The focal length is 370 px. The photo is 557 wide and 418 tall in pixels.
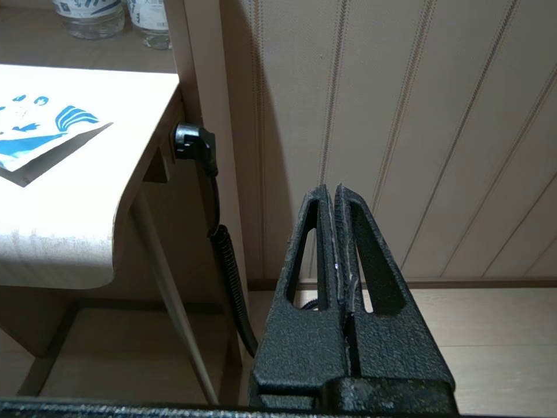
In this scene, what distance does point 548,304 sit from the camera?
1.14 m

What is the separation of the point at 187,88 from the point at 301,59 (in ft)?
0.92

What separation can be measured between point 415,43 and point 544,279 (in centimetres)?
99.5

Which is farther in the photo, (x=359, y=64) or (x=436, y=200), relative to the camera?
(x=436, y=200)

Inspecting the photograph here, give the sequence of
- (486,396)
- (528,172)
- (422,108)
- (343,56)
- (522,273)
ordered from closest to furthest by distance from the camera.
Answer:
1. (343,56)
2. (422,108)
3. (528,172)
4. (486,396)
5. (522,273)

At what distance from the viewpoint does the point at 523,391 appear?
3.208 ft

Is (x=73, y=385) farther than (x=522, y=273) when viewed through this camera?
No

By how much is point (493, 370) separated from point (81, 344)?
1144 millimetres

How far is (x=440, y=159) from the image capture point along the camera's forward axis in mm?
784

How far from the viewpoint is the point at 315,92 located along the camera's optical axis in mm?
667

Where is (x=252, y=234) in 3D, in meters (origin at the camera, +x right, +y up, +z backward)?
(-0.066, -0.065, -0.976)

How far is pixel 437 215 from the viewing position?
3.042 feet

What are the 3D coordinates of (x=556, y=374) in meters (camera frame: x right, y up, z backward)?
(0.778, -0.462, -1.000)

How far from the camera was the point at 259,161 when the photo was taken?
78.6 centimetres

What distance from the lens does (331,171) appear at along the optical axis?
814 mm

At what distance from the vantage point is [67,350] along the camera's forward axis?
1.04 meters

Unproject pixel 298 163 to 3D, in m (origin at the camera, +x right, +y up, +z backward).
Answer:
(0.043, 0.097, -0.797)

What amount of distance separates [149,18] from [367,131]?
0.44m

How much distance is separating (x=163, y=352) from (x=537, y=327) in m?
1.10

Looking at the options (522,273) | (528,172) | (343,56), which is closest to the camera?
(343,56)

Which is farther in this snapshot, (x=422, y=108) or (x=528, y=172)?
(x=528, y=172)

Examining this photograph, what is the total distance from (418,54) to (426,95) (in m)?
0.09

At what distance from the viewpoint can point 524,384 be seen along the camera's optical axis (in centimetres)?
98.9
